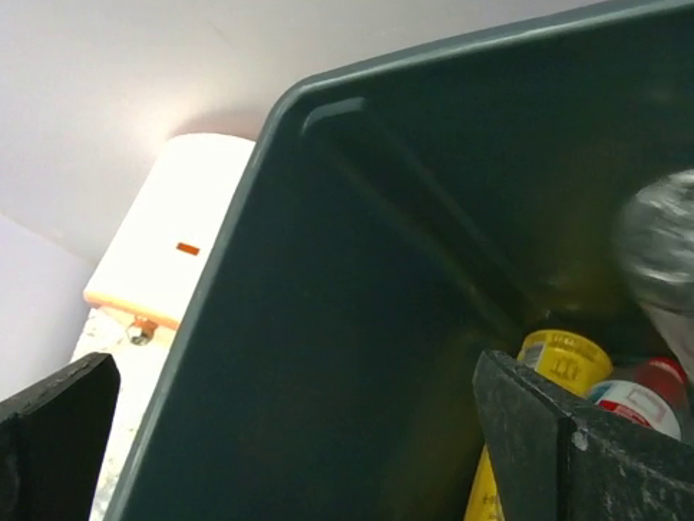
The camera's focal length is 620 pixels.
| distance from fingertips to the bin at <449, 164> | 20.9 centimeters |
